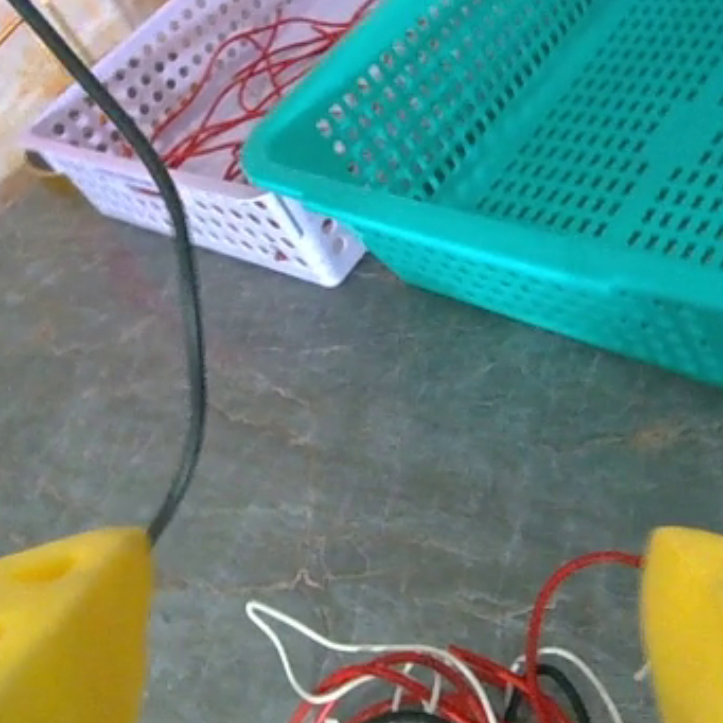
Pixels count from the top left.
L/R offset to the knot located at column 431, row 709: 1.1 cm to the right
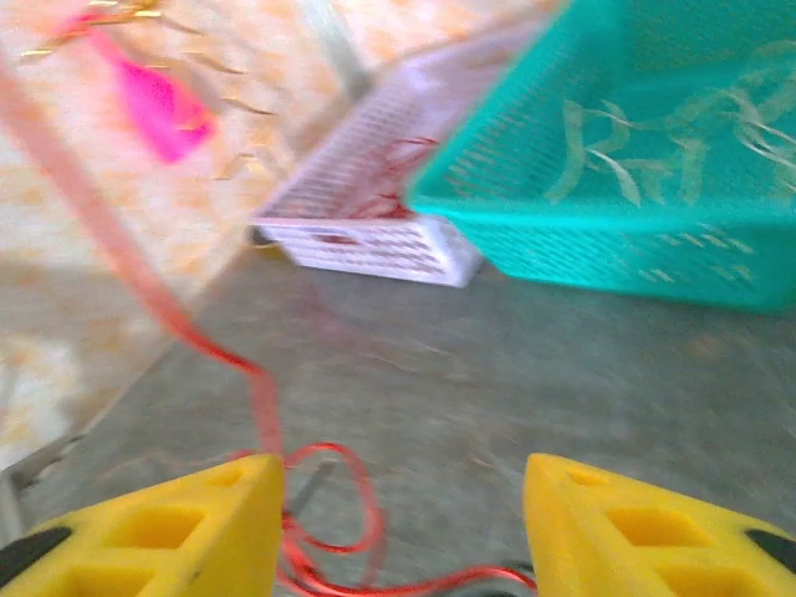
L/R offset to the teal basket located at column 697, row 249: 14.8 cm to the right
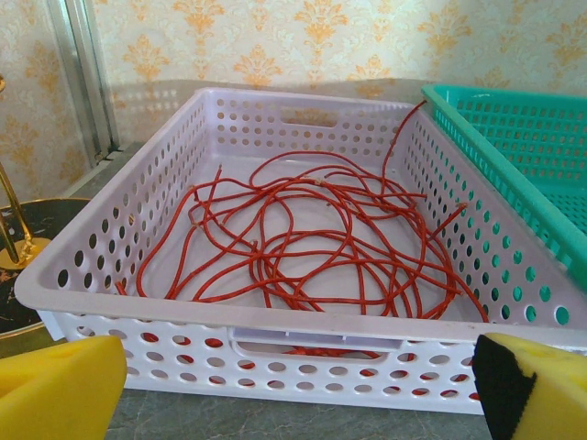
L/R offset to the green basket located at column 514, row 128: 25.6 cm to the right
